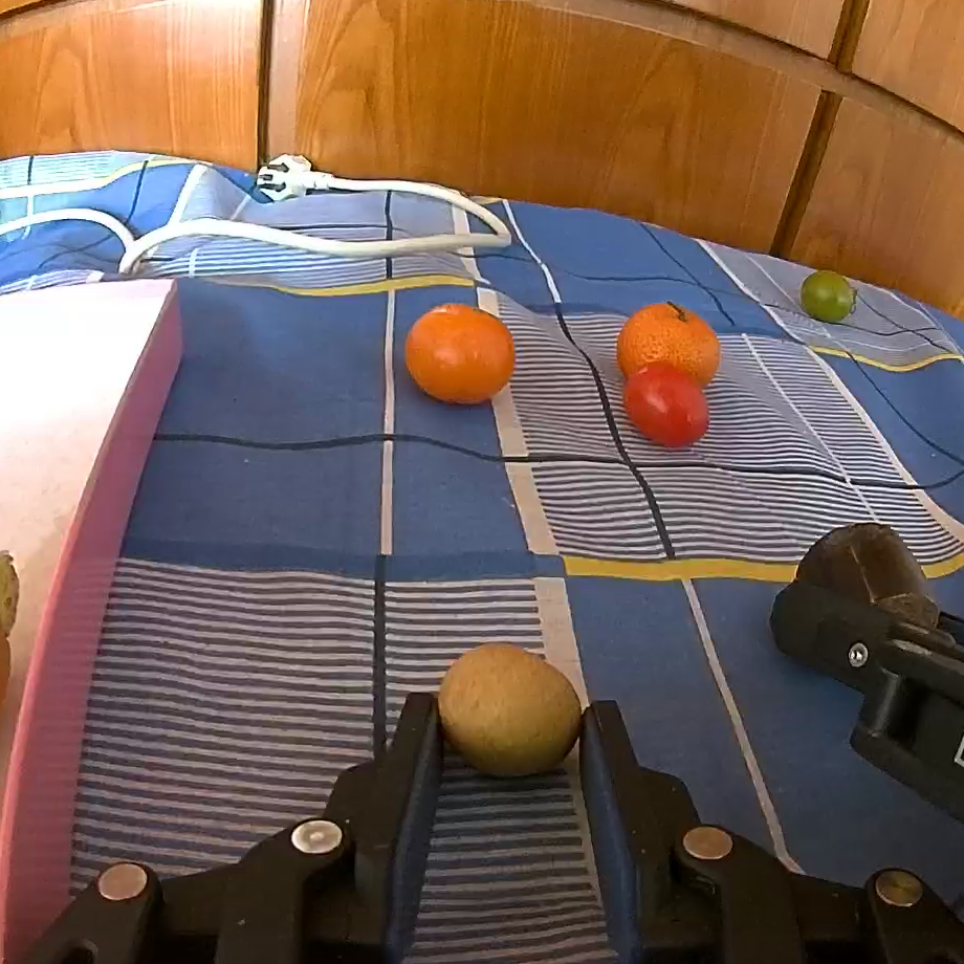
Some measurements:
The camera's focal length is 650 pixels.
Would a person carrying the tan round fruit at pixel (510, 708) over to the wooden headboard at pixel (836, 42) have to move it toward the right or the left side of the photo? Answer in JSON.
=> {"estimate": "right"}
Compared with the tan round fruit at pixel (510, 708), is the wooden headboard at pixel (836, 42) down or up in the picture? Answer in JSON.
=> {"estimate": "up"}
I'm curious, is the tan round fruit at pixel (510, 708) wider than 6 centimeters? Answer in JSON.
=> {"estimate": false}
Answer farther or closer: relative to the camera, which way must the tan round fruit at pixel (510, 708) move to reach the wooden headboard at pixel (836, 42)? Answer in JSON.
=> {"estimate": "farther"}
